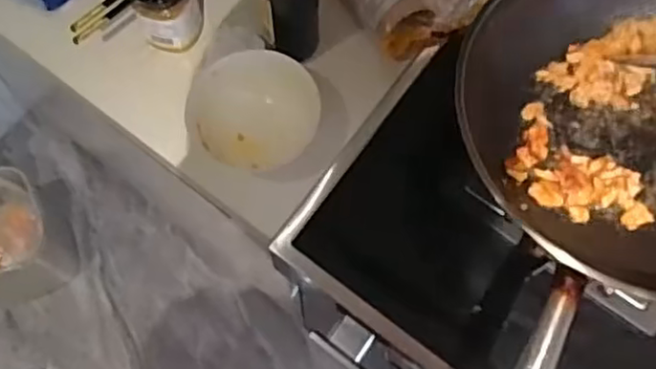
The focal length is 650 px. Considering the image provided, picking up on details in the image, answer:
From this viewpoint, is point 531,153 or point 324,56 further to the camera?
point 324,56

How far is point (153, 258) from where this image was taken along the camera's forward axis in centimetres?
148.5

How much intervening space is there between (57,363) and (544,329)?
123.7 cm

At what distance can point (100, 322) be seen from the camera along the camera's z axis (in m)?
1.47

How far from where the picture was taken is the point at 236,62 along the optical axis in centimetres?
68.2

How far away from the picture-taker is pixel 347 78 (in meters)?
0.75

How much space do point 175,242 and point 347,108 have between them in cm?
86.6

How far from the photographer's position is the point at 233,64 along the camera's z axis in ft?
2.24

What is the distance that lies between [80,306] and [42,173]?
347 millimetres

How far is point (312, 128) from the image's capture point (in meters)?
0.68

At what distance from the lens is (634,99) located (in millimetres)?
678

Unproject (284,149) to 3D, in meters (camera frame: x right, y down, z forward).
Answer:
(-0.048, -0.039, 0.689)

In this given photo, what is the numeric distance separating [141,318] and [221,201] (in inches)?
33.65

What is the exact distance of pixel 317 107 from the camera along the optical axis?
2.211 feet

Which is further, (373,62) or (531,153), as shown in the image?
(373,62)

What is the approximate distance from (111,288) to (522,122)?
110.7cm

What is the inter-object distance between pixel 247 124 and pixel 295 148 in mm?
63

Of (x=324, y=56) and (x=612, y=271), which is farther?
(x=324, y=56)

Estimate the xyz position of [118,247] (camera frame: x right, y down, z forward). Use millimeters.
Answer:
(-484, 140, 1486)

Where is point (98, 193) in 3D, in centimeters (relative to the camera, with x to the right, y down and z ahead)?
(-53.8, 1.9, 149.7)

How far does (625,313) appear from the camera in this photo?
673 mm
